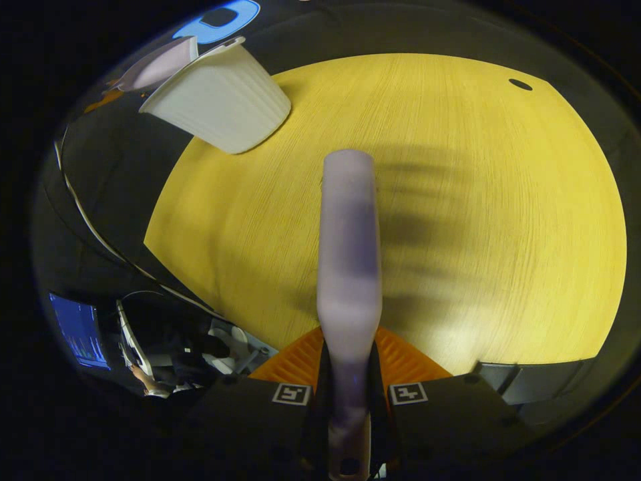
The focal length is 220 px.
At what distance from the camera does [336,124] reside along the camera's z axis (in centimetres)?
23.3

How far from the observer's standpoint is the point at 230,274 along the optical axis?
0.830 ft

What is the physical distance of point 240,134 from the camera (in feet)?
0.821

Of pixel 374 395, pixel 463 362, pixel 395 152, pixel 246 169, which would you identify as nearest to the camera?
pixel 374 395

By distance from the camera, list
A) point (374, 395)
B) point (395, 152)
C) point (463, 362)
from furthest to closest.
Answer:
point (395, 152)
point (463, 362)
point (374, 395)

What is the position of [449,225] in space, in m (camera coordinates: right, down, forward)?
(0.115, -0.016, 0.166)

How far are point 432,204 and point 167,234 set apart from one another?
43.4 centimetres

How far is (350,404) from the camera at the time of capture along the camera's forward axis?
83 millimetres

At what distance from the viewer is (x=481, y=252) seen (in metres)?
0.149

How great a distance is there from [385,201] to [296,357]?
6.56 inches

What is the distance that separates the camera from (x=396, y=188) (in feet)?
0.628

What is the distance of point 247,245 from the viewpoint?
247mm

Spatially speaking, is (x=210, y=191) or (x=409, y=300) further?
(x=210, y=191)

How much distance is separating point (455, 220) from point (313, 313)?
169 millimetres

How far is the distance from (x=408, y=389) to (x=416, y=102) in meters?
0.313

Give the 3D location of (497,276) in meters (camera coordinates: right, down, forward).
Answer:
(0.157, 0.036, 0.139)

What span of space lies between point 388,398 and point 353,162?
133 millimetres

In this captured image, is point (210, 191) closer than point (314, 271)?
No

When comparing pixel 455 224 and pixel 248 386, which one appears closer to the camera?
pixel 248 386

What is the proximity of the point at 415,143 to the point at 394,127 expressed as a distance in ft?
0.123

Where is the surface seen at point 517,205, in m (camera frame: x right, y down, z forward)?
(0.186, -0.041, 0.137)

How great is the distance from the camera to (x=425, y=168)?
18.2 cm

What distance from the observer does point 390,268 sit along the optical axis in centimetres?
18.1
